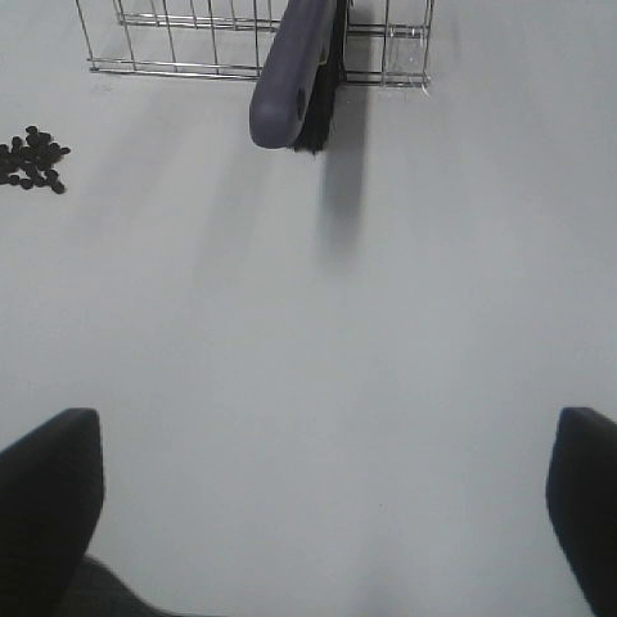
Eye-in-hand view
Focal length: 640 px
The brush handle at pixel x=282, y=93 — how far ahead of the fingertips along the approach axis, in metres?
0.253 m from the fingertips.
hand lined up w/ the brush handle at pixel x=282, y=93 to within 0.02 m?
No
